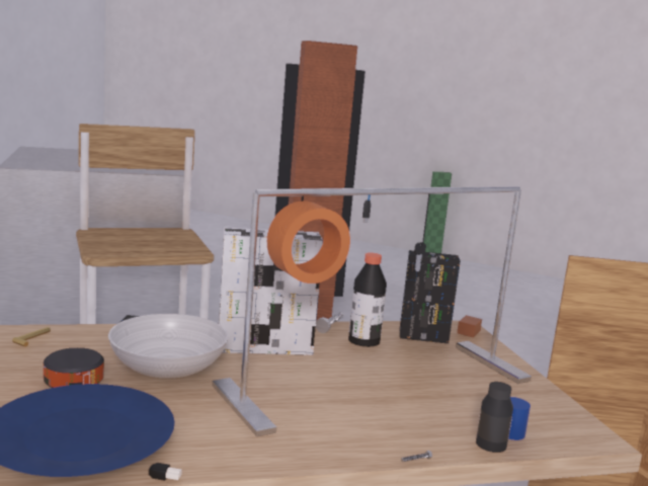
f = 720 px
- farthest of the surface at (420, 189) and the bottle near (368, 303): bottle near (368, 303)
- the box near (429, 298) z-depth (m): 1.32
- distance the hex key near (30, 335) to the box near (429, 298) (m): 0.70
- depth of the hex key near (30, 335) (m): 1.19
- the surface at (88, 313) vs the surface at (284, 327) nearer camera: surface at (284, 327)
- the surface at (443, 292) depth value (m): 1.31
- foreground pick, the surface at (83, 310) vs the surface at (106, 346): surface at (106, 346)
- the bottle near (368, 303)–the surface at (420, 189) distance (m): 0.28
